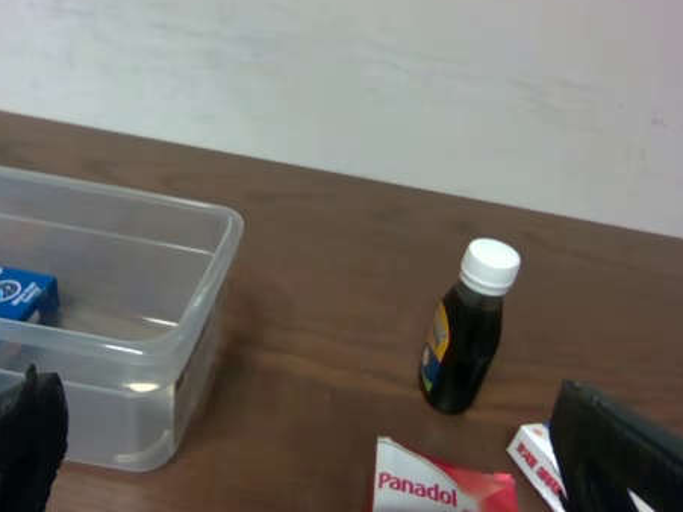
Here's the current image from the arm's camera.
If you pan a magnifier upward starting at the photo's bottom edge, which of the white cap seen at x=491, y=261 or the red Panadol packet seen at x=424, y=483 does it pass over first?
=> the red Panadol packet
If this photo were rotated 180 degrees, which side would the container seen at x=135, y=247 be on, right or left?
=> right
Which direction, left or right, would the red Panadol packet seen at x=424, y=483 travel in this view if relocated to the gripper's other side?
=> left
